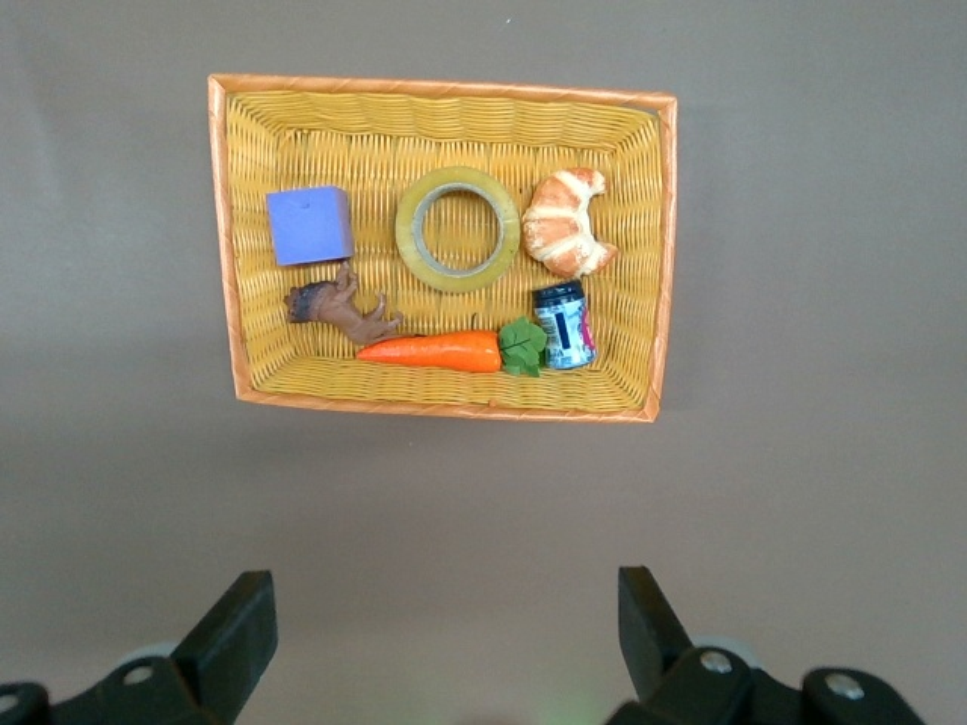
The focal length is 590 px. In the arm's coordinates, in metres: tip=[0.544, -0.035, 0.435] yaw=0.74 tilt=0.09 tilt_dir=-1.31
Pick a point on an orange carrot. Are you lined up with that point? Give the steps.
Orange carrot: at (472, 351)
Where the gripper would land: (489, 343)
Error right in the image ≈ -0.017 m
Error up in the image ≈ -0.007 m
Image right, in the arm's axes = (cos(yaw), sin(yaw)) = (cos(0.74), sin(0.74)) = (0.738, 0.674)
Image up, in the arm's axes = (-sin(yaw), cos(yaw)) = (-0.674, 0.738)
Move = error right × image right + error up × image up = -0.017 × (0.738, 0.674) + (-0.007) × (-0.674, 0.738) = (-0.008, -0.017) m
New position = tip + move = (0.544, -0.035) + (-0.008, -0.017) = (0.536, -0.052) m
Length of the move = √((-0.008)² + (-0.017)²) = 0.019 m
Lined up (within 0.02 m)? 0.019 < 0.02, so yes
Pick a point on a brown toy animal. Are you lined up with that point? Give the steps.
Brown toy animal: at (321, 301)
Where the gripper would land: (489, 343)
Error right in the image ≈ -0.159 m
Error up in the image ≈ 0.042 m
Image right, in the arm's axes = (cos(yaw), sin(yaw)) = (cos(0.74), sin(0.74)) = (0.738, 0.674)
Image up, in the arm's axes = (-sin(yaw), cos(yaw)) = (-0.674, 0.738)
Move = error right × image right + error up × image up = -0.159 × (0.738, 0.674) + 0.042 × (-0.674, 0.738) = (-0.146, -0.076) m
New position = tip + move = (0.544, -0.035) + (-0.146, -0.076) = (0.398, -0.111) m
Length of the move = √((-0.146)² + (-0.076)²) = 0.165 m
Lined up (within 0.02 m)? 0.165 ≥ 0.02, so no
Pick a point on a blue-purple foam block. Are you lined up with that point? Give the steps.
Blue-purple foam block: at (307, 218)
Where the gripper would land: (489, 343)
Error right in the image ≈ -0.156 m
Error up in the image ≈ 0.118 m
Image right, in the arm's axes = (cos(yaw), sin(yaw)) = (cos(0.74), sin(0.74)) = (0.738, 0.674)
Image up, in the arm's axes = (-sin(yaw), cos(yaw)) = (-0.674, 0.738)
Move = error right × image right + error up × image up = -0.156 × (0.738, 0.674) + 0.118 × (-0.674, 0.738) = (-0.195, -0.018) m
New position = tip + move = (0.544, -0.035) + (-0.195, -0.018) = (0.349, -0.053) m
Length of the move = √((-0.195)² + (-0.018)²) = 0.196 m
Lined up (within 0.02 m)? 0.196 ≥ 0.02, so no
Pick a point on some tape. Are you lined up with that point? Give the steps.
Tape: at (447, 180)
Where the gripper would land: (489, 343)
Error right in the image ≈ -0.036 m
Error up in the image ≈ 0.151 m
Image right, in the arm's axes = (cos(yaw), sin(yaw)) = (cos(0.74), sin(0.74)) = (0.738, 0.674)
Image up, in the arm's axes = (-sin(yaw), cos(yaw)) = (-0.674, 0.738)
Move = error right × image right + error up × image up = -0.036 × (0.738, 0.674) + 0.151 × (-0.674, 0.738) = (-0.128, 0.087) m
New position = tip + move = (0.544, -0.035) + (-0.128, 0.087) = (0.416, 0.052) m
Length of the move = √((-0.128)² + 0.087²) = 0.155 m
Lined up (within 0.02 m)? 0.155 ≥ 0.02, so no
